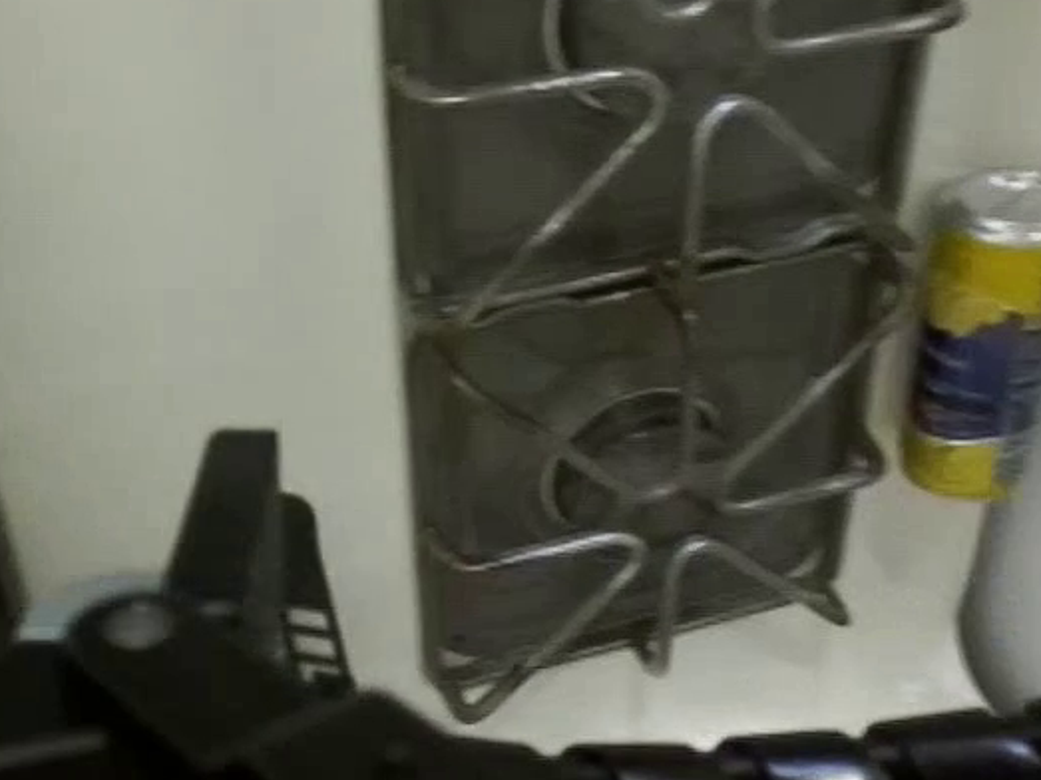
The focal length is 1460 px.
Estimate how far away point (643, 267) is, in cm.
59.0
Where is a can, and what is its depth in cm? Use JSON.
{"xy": [1010, 213], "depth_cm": 58.5}
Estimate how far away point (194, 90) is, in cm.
49.9
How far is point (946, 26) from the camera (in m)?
0.543
